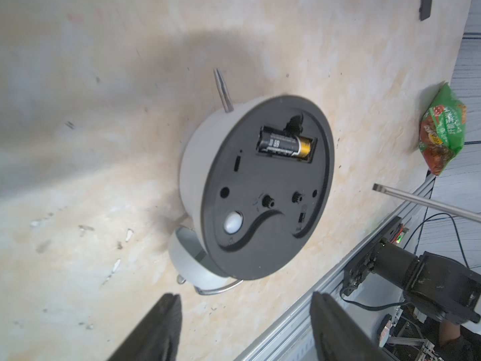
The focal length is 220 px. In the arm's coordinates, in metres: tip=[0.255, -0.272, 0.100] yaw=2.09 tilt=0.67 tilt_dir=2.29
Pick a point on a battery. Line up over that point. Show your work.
Battery: at (277, 143)
Where the gripper would land: (201, 255)
Offset right in the picture ≈ 0.051 m
Offset up in the picture ≈ 0.049 m
Picture right, in the arm's axes = (cos(yaw), sin(yaw)) = (cos(2.09), sin(2.09)) = (-0.496, 0.868)
Picture up, in the arm's axes = (-sin(yaw), cos(yaw)) = (-0.868, -0.496)
Move = offset right · picture right + offset up · picture up = 0.051 · (-0.496, 0.868) + 0.049 · (-0.868, -0.496) = (-0.068, 0.020) m
New position = tip + move = (0.255, -0.272) + (-0.068, 0.020) = (0.187, -0.252) m
Distance to move = √((-0.068)² + 0.020²) = 0.071 m
Lined up before the move (within 0.02 m)? 0.071 ≥ 0.02, so no
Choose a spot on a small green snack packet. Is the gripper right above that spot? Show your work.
Small green snack packet: at (442, 126)
Where the gripper would land: (201, 255)
Offset right in the picture ≈ 0.435 m
Offset up in the picture ≈ 0.021 m
Picture right, in the arm's axes = (cos(yaw), sin(yaw)) = (cos(2.09), sin(2.09)) = (-0.496, 0.868)
Picture up, in the arm's axes = (-sin(yaw), cos(yaw)) = (-0.868, -0.496)
Move = offset right · picture right + offset up · picture up = 0.435 · (-0.496, 0.868) + 0.021 · (-0.868, -0.496) = (-0.234, 0.367) m
New position = tip + move = (0.255, -0.272) + (-0.234, 0.367) = (0.021, 0.095) m
Distance to move = √((-0.234)² + 0.367²) = 0.435 m
Lined up (within 0.02 m)? 0.435 ≥ 0.02, so no
